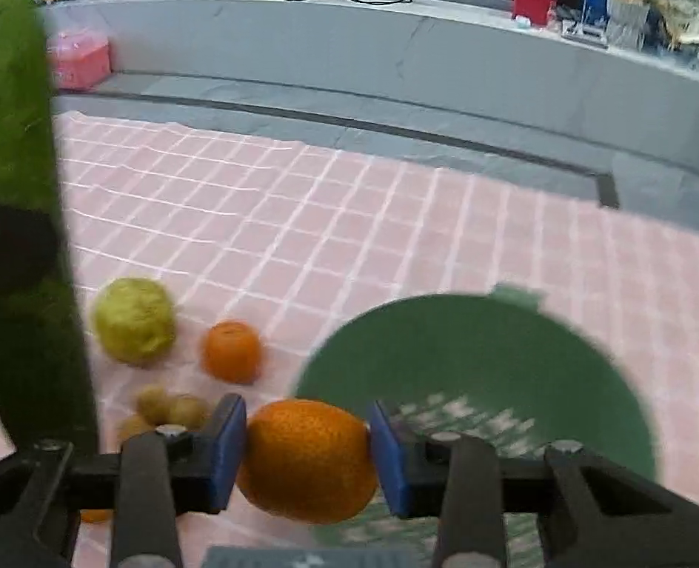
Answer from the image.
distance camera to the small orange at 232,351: 35.5 cm
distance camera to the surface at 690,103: 139.8 cm
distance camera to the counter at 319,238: 49.9 cm
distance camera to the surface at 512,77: 156.6 cm
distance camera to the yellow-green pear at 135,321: 34.2 cm
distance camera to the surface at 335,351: 30.3 cm
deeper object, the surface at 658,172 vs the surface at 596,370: the surface at 658,172
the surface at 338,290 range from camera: 44.8 cm
